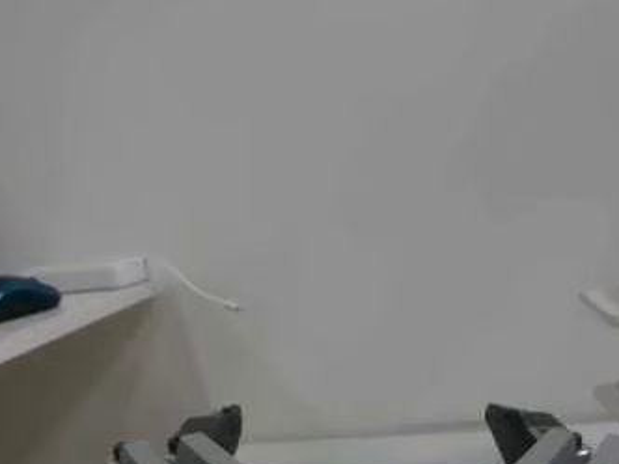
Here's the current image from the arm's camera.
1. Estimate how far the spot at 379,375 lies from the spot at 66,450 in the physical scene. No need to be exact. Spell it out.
forty-two centimetres
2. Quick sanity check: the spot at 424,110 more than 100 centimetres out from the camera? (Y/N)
N
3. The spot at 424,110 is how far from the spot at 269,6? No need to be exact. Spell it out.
twenty centimetres
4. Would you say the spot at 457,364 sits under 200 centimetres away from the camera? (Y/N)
Y
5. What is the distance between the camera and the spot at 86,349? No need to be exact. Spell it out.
seventy-five centimetres
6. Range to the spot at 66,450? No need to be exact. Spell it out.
seventy-eight centimetres
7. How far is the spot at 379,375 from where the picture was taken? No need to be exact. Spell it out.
sixty-nine centimetres
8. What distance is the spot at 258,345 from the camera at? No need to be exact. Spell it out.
seventy-one centimetres
